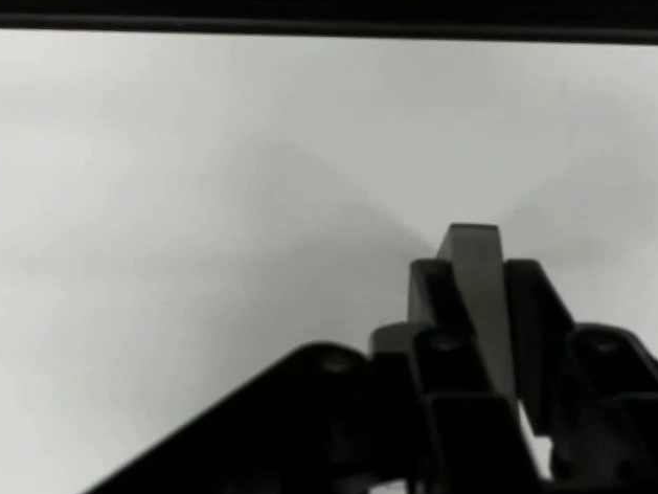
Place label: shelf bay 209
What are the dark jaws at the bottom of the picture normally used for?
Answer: They are normally used for gripping and holding objects.
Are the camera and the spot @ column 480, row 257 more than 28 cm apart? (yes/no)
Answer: no
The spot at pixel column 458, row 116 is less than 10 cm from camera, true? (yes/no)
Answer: no
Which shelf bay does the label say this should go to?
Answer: The label says it should go to shelf bay 209.
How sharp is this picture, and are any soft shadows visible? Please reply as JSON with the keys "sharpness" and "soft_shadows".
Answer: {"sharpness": "slightly blurry", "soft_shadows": true}
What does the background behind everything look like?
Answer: A plain, pale surface
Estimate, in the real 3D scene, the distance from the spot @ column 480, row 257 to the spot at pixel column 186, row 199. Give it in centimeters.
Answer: I get 8.1 cm.
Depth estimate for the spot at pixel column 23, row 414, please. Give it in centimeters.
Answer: Around 17.8 cm.
